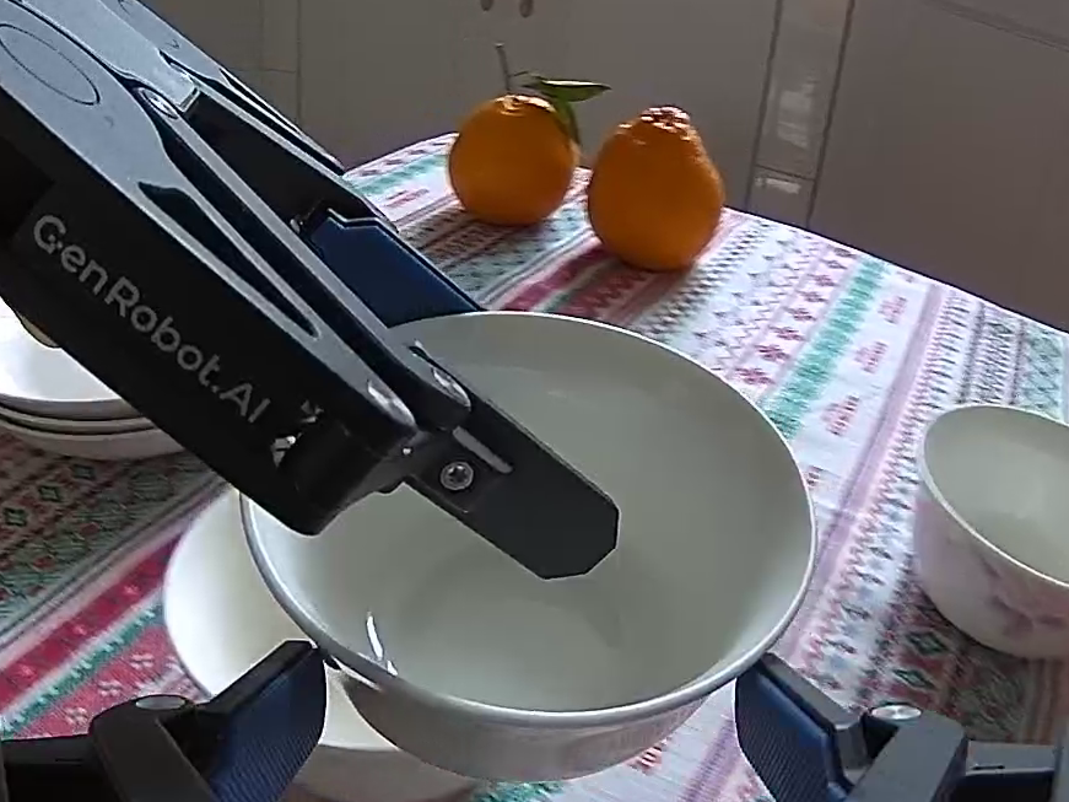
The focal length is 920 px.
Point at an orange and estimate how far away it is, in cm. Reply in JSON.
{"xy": [656, 203], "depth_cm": 48.8}
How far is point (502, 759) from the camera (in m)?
0.126
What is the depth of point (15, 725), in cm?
23.8
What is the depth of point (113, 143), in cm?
9.3
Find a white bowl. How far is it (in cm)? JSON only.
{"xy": [1043, 536], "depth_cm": 32.6}
